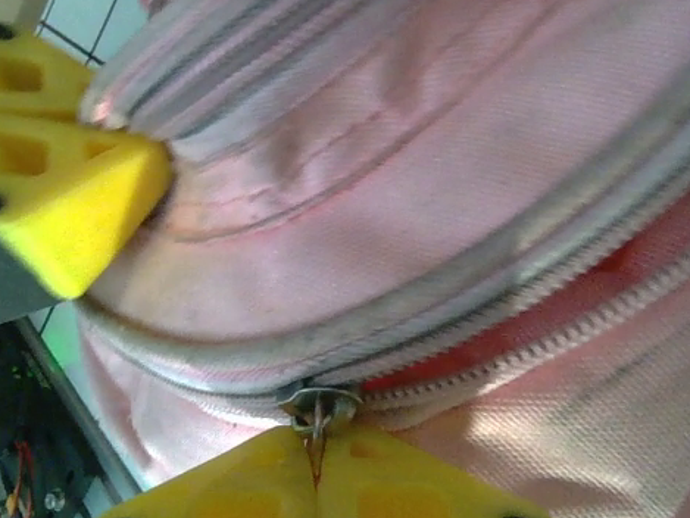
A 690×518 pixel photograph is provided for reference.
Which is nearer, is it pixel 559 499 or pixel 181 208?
pixel 559 499

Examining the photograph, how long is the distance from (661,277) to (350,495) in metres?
0.05

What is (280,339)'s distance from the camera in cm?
9.0

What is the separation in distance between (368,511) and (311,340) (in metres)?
0.03

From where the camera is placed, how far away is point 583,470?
0.295 ft

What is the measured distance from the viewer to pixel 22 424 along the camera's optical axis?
0.39 m

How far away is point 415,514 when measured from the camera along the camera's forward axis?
7.1 centimetres

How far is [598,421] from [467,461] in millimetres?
20

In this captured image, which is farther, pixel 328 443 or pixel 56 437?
pixel 56 437

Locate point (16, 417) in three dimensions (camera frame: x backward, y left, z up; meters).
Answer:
(-0.390, 0.229, -0.111)

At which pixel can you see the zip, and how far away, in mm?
(322,403), 87 mm

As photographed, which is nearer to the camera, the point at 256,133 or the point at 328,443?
the point at 328,443

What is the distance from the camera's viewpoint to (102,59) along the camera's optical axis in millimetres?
434

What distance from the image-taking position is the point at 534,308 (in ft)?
0.27

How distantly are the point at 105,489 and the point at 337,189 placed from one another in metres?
0.34

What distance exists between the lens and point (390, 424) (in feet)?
0.29

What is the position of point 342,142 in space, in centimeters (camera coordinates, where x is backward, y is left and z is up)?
(-9.8, 0.1, 2.0)

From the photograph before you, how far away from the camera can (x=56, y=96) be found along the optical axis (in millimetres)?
114
